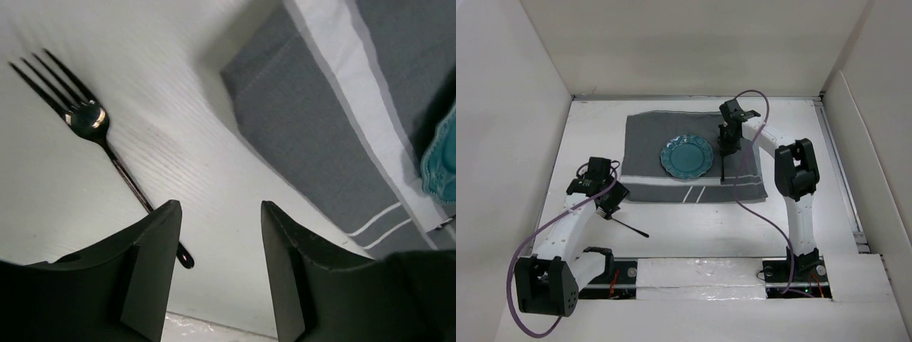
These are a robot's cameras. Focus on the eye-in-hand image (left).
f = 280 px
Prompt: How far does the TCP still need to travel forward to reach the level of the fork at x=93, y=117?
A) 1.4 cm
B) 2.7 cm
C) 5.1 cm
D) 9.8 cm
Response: C)

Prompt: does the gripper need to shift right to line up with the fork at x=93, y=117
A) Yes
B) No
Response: B)

